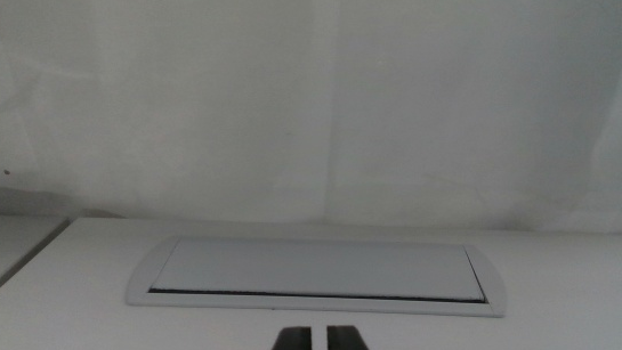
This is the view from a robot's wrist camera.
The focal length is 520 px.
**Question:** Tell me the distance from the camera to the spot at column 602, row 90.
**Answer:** 20.6 inches

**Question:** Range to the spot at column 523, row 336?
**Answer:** 16.0 inches

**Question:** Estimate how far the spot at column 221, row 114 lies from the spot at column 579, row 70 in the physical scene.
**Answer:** 14.7 inches

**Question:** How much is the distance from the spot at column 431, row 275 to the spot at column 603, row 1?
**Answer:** 12.2 inches

